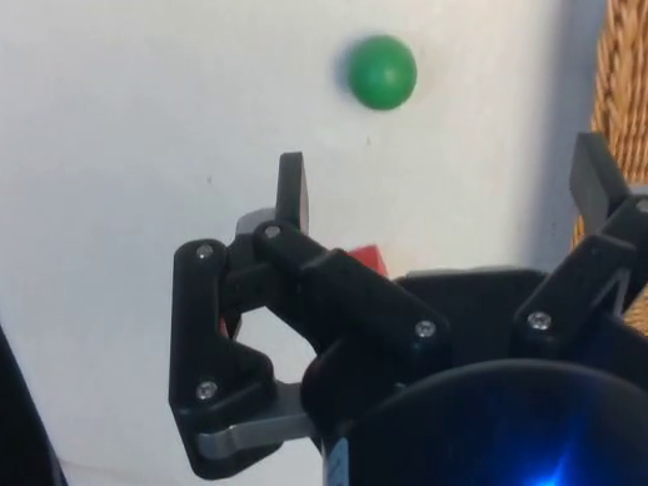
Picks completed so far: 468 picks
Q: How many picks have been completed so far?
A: So far, 468 picks have been completed.
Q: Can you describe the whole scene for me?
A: A black gripper with open fingers is over a white surface, with a blue light glowing near the bottom of the view. A round green object lies beyond the fingers, and something red is partly hidden behind the gripper. A woven wicker item runs along the right edge.
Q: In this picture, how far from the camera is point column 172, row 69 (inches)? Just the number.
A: 19.3
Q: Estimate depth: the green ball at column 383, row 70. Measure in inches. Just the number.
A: 17.8
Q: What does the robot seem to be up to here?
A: It seems to be picking up small objects from a white surface, perhaps to put them in the basket.
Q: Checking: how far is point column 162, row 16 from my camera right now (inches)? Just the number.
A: 18.6
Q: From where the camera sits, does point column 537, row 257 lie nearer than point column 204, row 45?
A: no
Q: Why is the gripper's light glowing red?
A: It's actually glowing blue.
